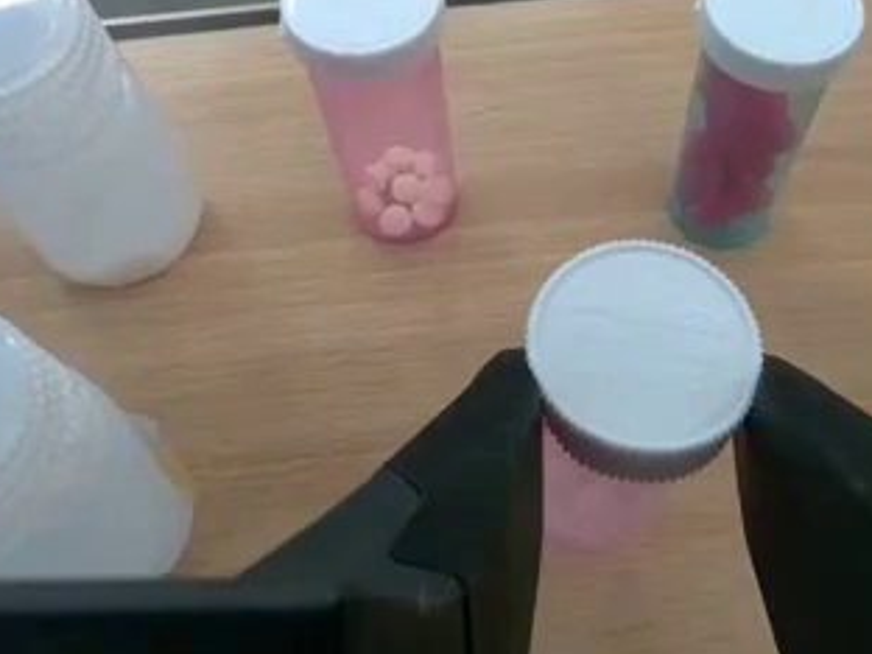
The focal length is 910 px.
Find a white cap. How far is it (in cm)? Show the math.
Location: (641, 325)
Edge pixels: (644, 241), (644, 479)
Size in pixels = 479 - 241 = 238 px
Actual size ~ 2.6 cm
Distance = focal length * actual size / size in pixels = 910 * 2.6 / 238 = 9.9 cm
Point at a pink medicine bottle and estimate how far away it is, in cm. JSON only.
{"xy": [361, 4], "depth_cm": 14.3}
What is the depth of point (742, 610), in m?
0.157
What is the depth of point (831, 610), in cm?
7.5
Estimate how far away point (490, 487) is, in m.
0.071
